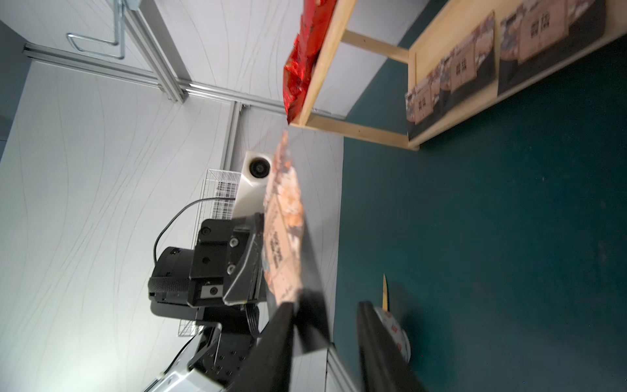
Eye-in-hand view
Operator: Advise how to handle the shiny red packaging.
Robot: Grip gently to avoid tearing it
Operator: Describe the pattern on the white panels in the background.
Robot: Thin, wavy grain-like lines
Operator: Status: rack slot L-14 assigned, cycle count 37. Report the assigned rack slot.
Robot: The assigned rack slot is L-14.
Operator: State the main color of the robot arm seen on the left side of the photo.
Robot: The robot arm is mostly black.
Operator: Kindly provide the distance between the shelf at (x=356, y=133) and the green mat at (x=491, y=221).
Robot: Around 20.3 centimetres, point to point.
